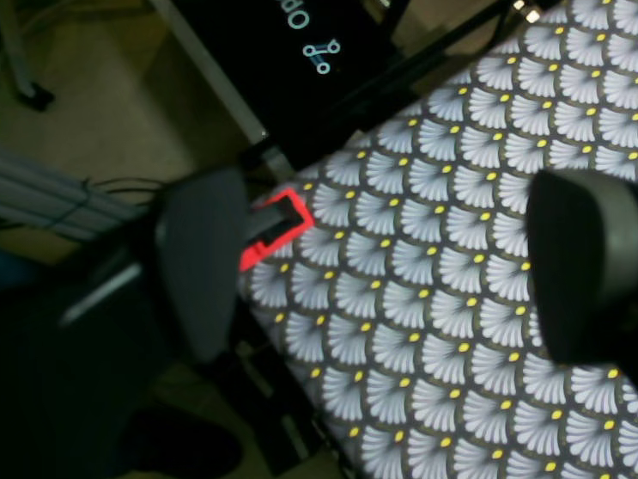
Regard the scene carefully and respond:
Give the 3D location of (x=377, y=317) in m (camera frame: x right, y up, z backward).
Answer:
(0.036, -0.047, -0.281)

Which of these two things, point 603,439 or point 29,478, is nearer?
point 29,478

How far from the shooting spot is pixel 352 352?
0.918 ft

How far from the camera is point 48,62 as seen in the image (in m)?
1.445

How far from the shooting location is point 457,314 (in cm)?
27.1

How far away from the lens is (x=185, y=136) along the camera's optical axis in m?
1.291

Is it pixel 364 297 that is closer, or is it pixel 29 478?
pixel 29 478

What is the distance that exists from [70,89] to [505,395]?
1485 millimetres

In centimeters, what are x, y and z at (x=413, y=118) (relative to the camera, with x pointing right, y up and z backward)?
(6.3, 8.1, -30.2)

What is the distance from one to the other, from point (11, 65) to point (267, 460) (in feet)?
4.225

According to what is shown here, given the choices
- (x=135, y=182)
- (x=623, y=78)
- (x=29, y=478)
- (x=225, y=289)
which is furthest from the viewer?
(x=135, y=182)

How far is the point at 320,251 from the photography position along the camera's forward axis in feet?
0.976

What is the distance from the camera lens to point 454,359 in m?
0.266

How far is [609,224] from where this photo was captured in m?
0.063

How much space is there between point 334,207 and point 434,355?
0.111 meters

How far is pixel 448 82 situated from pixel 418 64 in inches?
19.54

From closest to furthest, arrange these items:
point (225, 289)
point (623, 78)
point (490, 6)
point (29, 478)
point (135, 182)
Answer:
point (29, 478)
point (225, 289)
point (623, 78)
point (490, 6)
point (135, 182)

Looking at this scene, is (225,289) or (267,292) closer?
(225,289)

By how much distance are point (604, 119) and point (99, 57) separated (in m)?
1.460

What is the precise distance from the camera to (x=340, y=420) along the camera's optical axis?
0.894 ft

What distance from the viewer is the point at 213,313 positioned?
0.092m

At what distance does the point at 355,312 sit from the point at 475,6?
0.669 m

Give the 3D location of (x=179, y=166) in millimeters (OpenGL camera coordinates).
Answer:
(-350, 190, -1270)
